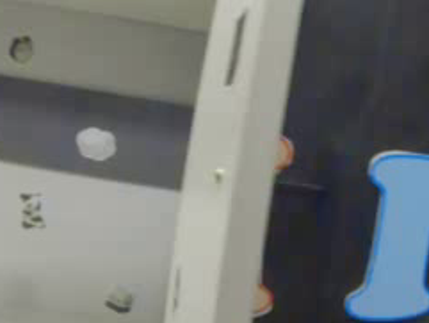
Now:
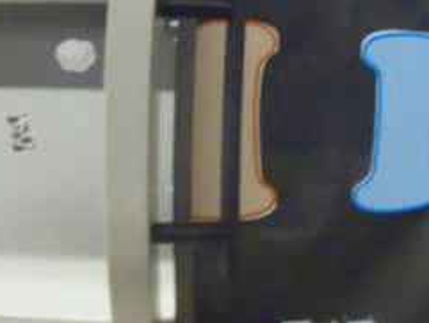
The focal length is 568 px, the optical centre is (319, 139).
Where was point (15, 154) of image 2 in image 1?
[23, 231]
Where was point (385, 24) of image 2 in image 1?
[394, 144]
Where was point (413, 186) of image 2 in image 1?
[404, 299]
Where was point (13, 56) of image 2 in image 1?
[33, 134]
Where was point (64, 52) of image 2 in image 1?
[86, 139]
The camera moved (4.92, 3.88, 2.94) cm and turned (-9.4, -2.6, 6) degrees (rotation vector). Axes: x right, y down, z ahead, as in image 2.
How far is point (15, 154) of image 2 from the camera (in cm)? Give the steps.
Match in image 1: (23, 231)
Lens distortion: too large to triangulate
Estimated depth ≈ 63.8 cm
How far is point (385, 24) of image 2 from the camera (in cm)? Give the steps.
Match in image 1: (394, 144)
Lens distortion: too large to triangulate
Estimated depth ≈ 81.3 cm
